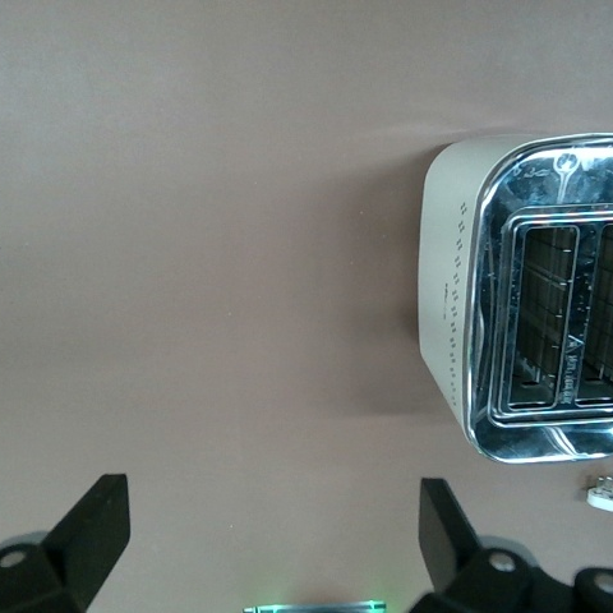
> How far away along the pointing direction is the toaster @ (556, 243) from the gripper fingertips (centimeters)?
19.5
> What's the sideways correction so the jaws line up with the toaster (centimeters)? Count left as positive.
-18.7
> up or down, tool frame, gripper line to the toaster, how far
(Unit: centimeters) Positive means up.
8.4
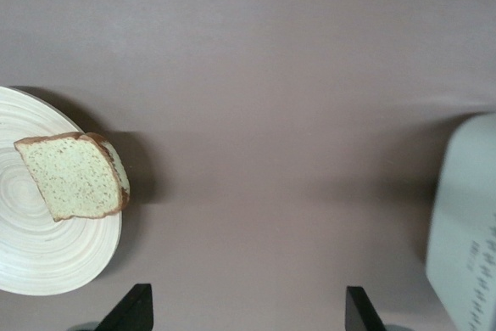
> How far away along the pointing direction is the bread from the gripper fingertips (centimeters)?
23.4
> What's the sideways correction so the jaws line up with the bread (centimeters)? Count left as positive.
22.2
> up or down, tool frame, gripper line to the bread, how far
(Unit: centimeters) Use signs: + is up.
4.0
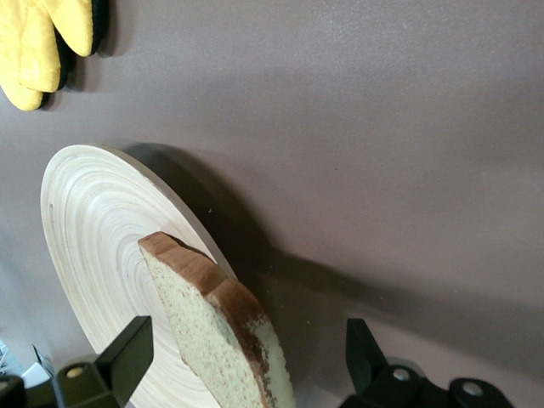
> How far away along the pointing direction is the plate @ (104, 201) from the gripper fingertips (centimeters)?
12.0
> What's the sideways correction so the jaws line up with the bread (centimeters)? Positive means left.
1.2
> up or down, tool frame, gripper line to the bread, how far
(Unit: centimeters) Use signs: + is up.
-0.5
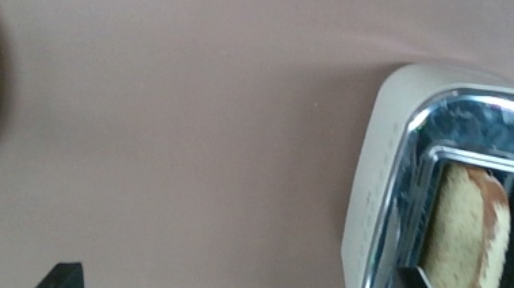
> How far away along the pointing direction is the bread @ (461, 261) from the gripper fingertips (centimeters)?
18.4
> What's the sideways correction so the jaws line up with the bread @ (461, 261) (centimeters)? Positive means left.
-13.9
